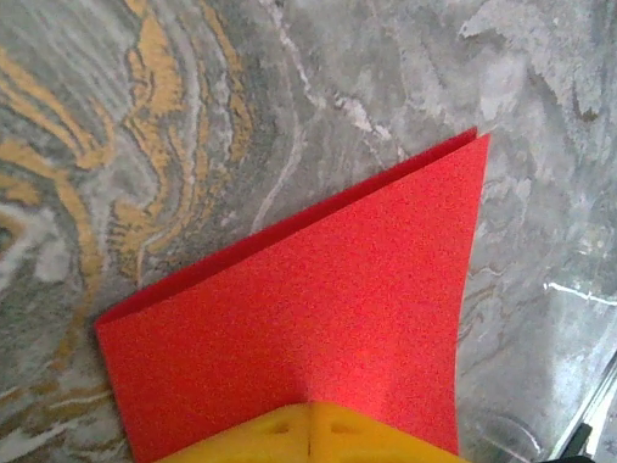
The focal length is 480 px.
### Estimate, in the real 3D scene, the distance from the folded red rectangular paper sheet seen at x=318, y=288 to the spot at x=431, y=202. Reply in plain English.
The spot at x=431, y=202 lies at a distance from the folded red rectangular paper sheet seen at x=318, y=288 of about 3.7 centimetres.

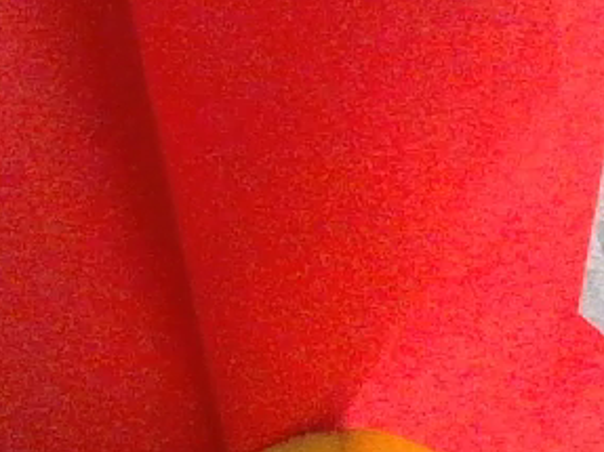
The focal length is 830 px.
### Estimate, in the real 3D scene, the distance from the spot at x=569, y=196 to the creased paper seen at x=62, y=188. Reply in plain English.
The creased paper seen at x=62, y=188 lies at a distance from the spot at x=569, y=196 of about 6.6 centimetres.

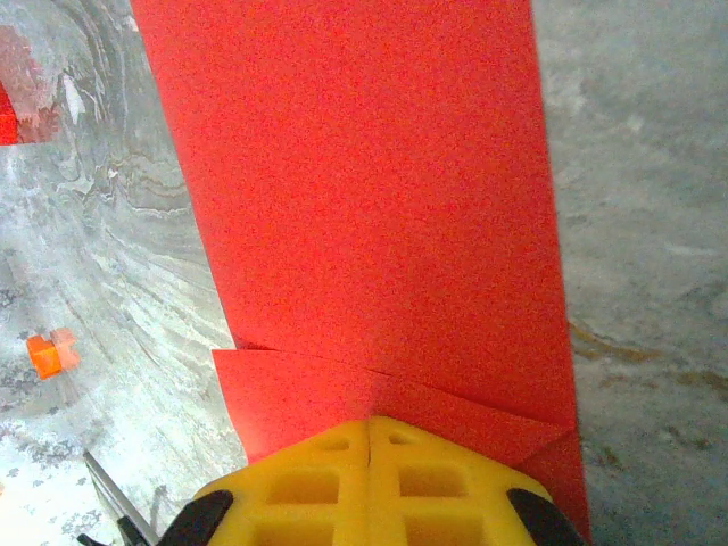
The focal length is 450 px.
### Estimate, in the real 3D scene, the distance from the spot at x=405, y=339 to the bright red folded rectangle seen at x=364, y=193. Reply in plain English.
The bright red folded rectangle seen at x=364, y=193 lies at a distance from the spot at x=405, y=339 of about 2.7 centimetres.

